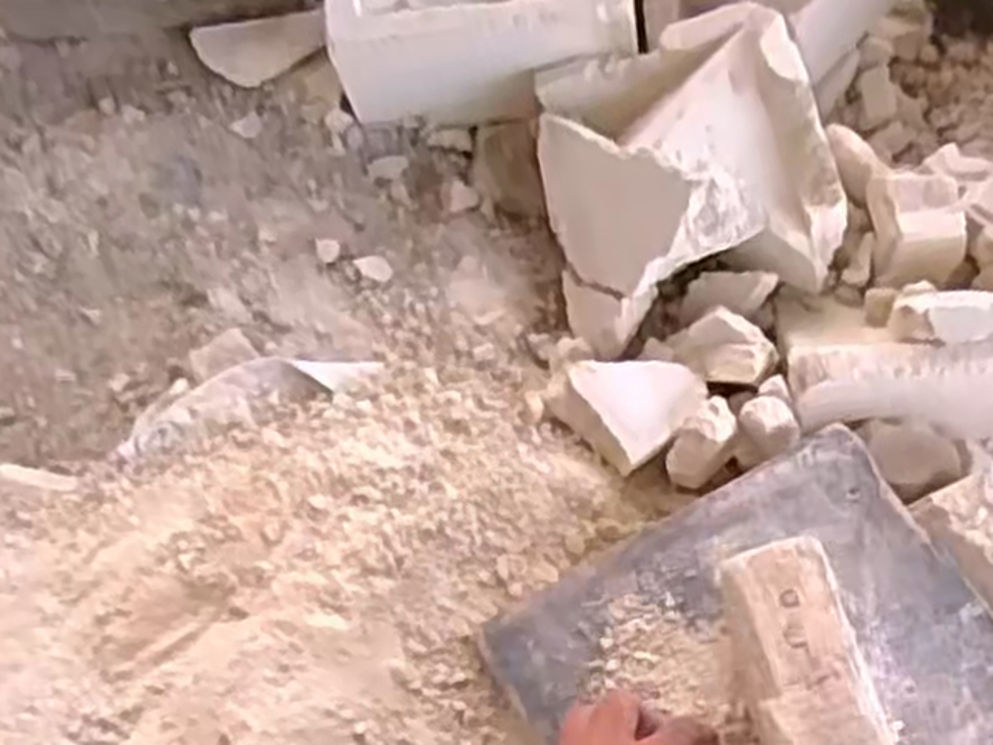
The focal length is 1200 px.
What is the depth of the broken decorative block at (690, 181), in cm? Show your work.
Edge pixels: (549, 223), (827, 136)
True size ≈ 18.5 cm
Apparent size = √((827 - 549)² + (223 - 136)²) = 291 px
Distance from the camera = focal length · true size / apparent size = 1200 · 18.5 / 291 = 76.3 cm
